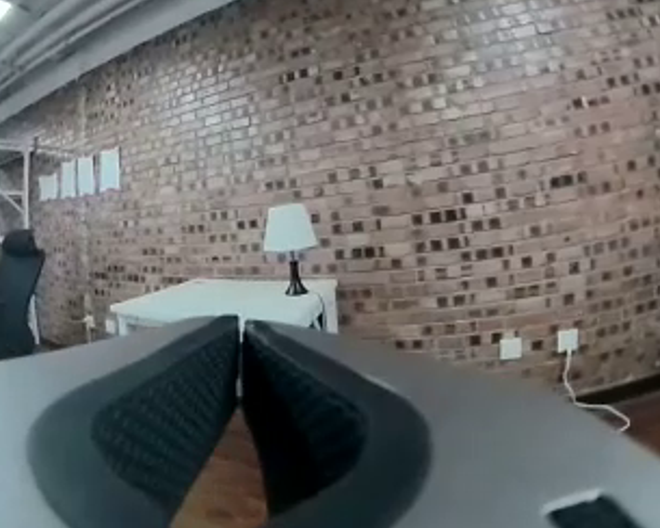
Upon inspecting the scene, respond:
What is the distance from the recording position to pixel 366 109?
1357 mm

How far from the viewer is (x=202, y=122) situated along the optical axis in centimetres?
155.2

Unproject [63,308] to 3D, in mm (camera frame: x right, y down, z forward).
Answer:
(-2034, 501, 2142)

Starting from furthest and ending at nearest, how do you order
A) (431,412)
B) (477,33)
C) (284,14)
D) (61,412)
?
(284,14) > (477,33) > (431,412) > (61,412)

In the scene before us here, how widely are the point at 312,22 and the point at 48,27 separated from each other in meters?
2.146

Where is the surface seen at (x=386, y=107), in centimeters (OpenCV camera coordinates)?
(27.2, -66.4, 133.6)

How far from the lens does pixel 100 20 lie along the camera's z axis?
4.375 feet

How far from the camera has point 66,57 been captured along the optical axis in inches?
67.34

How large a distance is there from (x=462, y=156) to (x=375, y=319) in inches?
30.81

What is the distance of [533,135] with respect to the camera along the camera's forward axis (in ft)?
4.038

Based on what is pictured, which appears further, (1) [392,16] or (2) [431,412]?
(1) [392,16]

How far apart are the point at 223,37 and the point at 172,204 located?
1.016 metres

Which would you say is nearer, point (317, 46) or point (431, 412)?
point (431, 412)

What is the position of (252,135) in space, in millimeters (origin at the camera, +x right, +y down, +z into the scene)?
(-376, -630, 1503)

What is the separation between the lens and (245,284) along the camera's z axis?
1567mm

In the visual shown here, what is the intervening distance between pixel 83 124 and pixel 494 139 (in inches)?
102.12

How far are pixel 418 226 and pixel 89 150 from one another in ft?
7.144

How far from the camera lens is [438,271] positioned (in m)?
1.434

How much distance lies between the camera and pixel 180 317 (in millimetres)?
1123

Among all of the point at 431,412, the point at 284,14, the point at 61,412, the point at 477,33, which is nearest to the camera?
the point at 61,412

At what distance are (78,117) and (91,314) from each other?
59.19 inches

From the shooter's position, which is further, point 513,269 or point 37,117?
point 37,117

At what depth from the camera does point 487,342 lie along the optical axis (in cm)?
144.1
